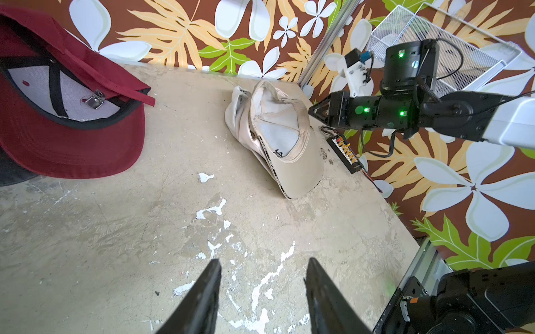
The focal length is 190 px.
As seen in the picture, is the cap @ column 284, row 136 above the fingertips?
yes
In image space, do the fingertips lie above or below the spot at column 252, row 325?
above
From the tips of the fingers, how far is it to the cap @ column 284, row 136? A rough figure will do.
42 cm
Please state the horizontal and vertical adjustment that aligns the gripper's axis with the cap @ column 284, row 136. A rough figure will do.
5 cm to the right; 7 cm down
